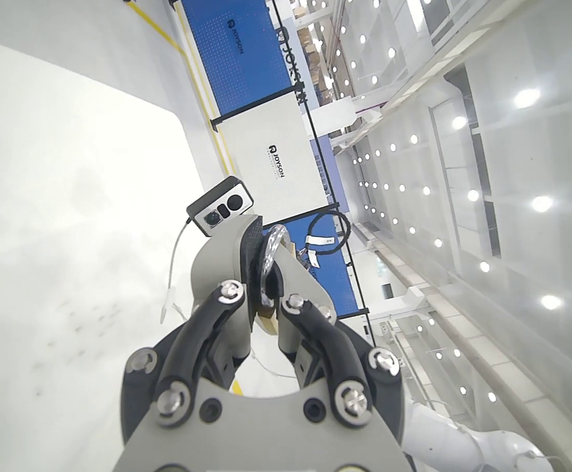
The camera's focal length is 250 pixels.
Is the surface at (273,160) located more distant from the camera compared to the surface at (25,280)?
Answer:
yes
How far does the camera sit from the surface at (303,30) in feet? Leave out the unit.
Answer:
20.2
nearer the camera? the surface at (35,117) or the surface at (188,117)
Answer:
surface at (35,117)
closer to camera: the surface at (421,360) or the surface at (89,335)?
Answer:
surface at (89,335)
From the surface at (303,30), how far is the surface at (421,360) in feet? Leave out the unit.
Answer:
26.9
